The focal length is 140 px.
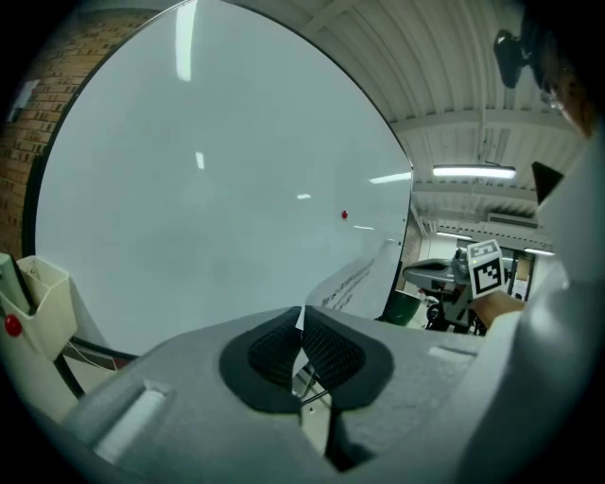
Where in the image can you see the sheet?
[354, 284]

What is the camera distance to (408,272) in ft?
0.835
